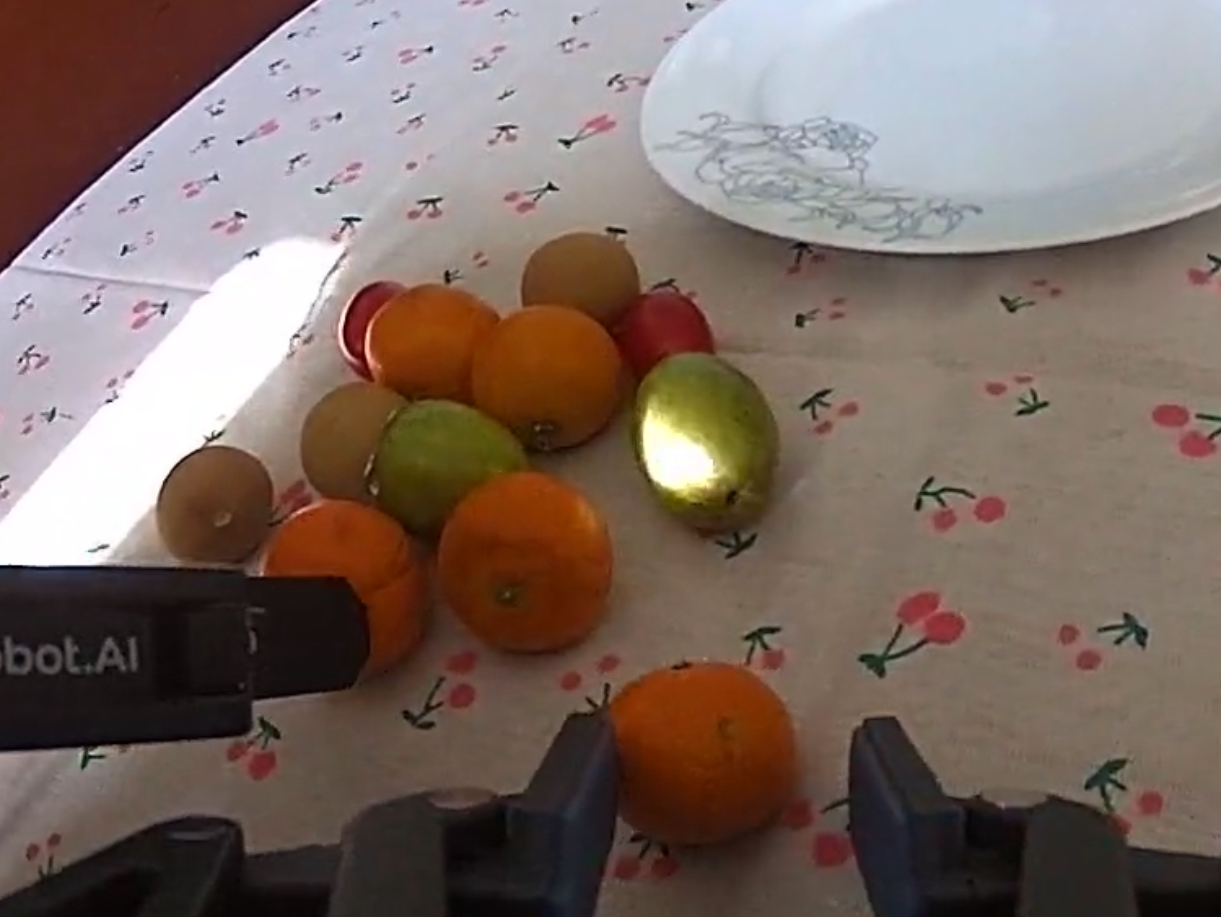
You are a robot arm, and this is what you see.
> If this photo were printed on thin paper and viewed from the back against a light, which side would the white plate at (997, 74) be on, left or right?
left
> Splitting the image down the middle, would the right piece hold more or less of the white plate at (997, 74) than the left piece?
more
